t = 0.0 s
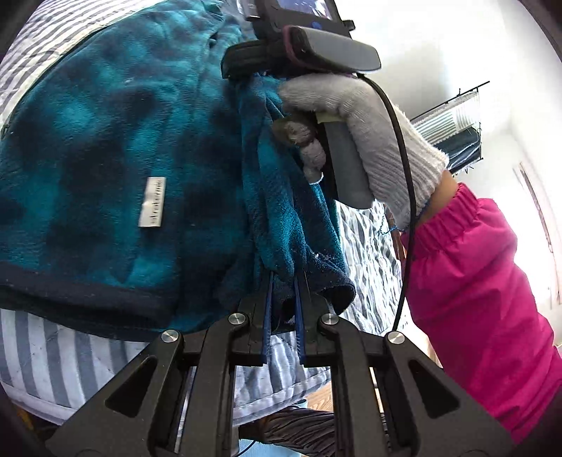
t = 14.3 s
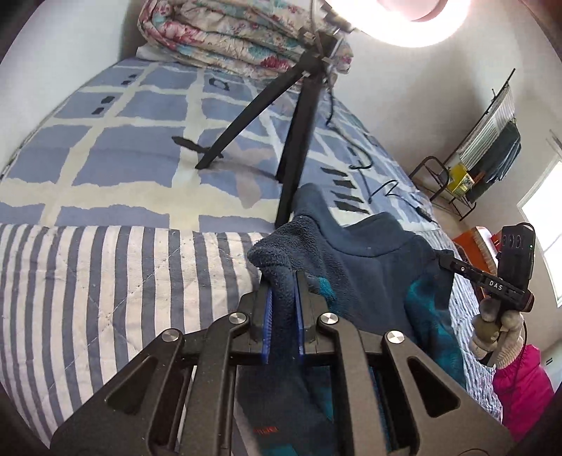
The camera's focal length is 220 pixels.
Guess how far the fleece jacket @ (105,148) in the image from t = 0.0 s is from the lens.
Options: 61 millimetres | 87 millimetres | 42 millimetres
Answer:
87 millimetres
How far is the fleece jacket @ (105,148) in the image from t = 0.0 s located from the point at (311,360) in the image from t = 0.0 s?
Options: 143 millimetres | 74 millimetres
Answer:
143 millimetres
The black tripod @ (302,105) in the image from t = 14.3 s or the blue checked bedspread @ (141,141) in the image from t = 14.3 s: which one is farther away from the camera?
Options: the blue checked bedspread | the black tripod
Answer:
the blue checked bedspread
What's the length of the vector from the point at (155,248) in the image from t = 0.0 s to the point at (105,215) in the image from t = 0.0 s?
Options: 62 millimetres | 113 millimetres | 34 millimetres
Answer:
34 millimetres
